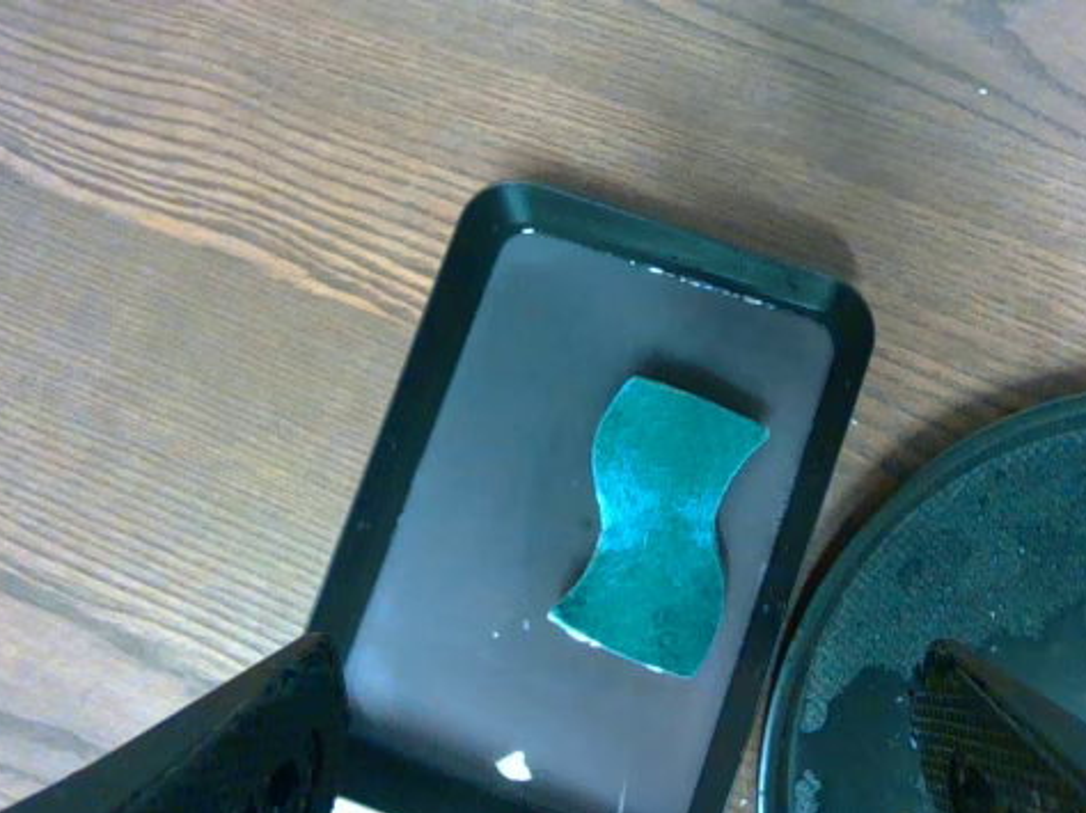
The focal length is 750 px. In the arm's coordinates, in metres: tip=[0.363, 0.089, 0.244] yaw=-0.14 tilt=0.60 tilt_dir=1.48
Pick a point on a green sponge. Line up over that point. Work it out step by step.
Green sponge: at (640, 608)
Going straight down, the gripper lands at: (642, 567)
Gap right in the picture ~ -0.001 m
Gap up in the picture ~ -0.017 m
Picture right, in the arm's axes = (cos(yaw), sin(yaw)) = (cos(-0.14), sin(-0.14)) = (0.990, -0.140)
Picture up, in the arm's axes = (-sin(yaw), cos(yaw)) = (0.140, 0.990)
Move = gap right * picture right + gap up * picture up = -0.001 * (0.990, -0.140) + (-0.017) * (0.140, 0.990) = (-0.003, -0.017) m
Target = tip + move = (0.363, 0.089) + (-0.003, -0.017) = (0.360, 0.072) m
Distance to move = sqrt((-0.003)**2 + (-0.017)**2) = 0.017 m
Lined up before the move (within 0.02 m)? 0.017 < 0.02, so yes
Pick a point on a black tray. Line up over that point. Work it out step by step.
Black tray: at (585, 298)
Going straight down, the gripper lands at: (642, 567)
Gap right in the picture ~ -0.030 m
Gap up in the picture ~ 0.125 m
Picture right, in the arm's axes = (cos(yaw), sin(yaw)) = (cos(-0.14), sin(-0.14)) = (0.990, -0.140)
Picture up, in the arm's axes = (-sin(yaw), cos(yaw)) = (0.140, 0.990)
Move = gap right * picture right + gap up * picture up = -0.030 * (0.990, -0.140) + 0.125 * (0.140, 0.990) = (-0.012, 0.128) m
Target = tip + move = (0.363, 0.089) + (-0.012, 0.128) = (0.351, 0.217) m
Distance to move = sqrt((-0.012)**2 + 0.128**2) = 0.129 m
Lined up before the move (within 0.02 m)? 0.129 >= 0.02, so no
